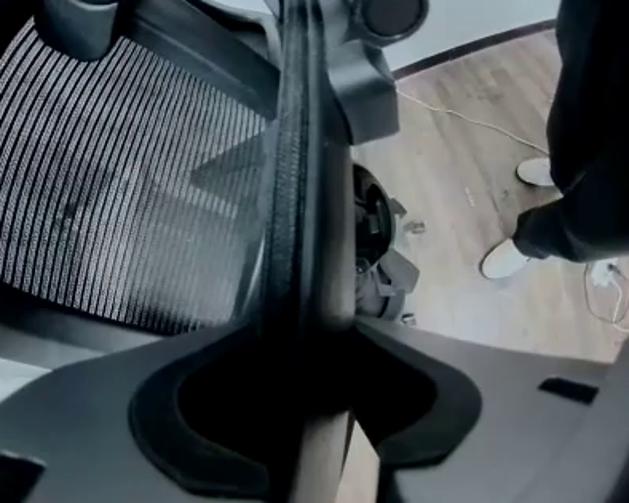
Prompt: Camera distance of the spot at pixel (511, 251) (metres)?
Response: Roughly 0.837 m from the viewpoint.

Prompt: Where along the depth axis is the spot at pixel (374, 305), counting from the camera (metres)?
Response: 0.515 m.

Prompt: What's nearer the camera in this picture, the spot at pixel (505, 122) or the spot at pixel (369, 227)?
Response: Going with the spot at pixel (369, 227).

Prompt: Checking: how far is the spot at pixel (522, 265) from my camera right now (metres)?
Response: Around 0.818 m.

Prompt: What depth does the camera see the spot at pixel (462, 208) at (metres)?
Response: Roughly 0.944 m.

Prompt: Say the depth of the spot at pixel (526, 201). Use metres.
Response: About 0.818 m from the camera.

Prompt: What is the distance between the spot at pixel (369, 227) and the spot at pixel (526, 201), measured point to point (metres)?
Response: Best guess: 0.970 m.

